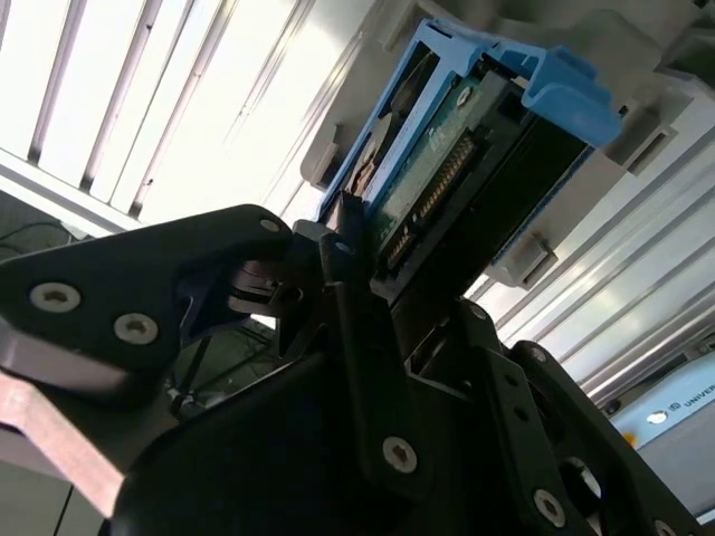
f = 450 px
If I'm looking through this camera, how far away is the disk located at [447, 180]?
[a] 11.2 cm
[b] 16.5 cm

a

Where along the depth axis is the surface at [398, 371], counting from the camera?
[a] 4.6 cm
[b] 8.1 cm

b

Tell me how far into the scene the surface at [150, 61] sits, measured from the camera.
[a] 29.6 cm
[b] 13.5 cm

a

